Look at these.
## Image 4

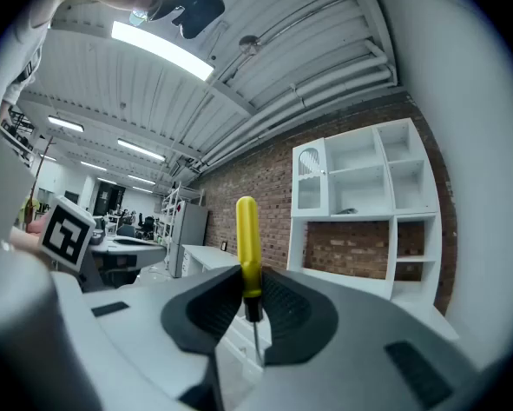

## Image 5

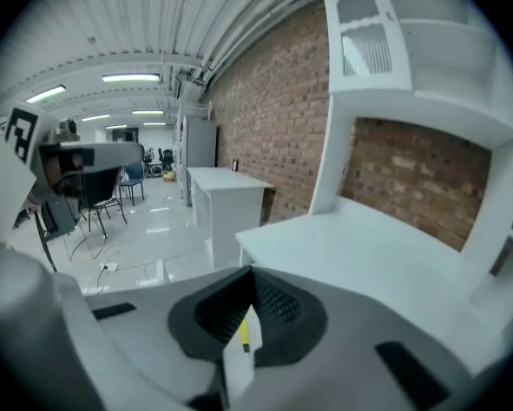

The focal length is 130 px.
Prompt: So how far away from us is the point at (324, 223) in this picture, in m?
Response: 0.51 m

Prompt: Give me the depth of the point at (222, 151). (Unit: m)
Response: 2.02 m

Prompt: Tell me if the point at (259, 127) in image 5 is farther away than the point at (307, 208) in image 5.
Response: Yes

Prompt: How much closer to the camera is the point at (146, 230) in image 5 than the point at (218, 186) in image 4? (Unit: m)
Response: 1.31 m

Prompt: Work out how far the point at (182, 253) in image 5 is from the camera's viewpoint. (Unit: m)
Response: 1.21 m

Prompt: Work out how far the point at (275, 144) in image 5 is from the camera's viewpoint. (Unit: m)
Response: 1.09 m

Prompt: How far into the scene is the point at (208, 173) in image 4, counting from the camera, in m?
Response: 3.23 m

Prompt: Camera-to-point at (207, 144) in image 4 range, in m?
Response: 2.64 m

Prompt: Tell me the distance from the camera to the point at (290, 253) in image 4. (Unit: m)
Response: 0.98 m

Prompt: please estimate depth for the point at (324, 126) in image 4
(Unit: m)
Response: 1.32 m

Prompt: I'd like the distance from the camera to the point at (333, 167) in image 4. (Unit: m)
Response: 1.08 m

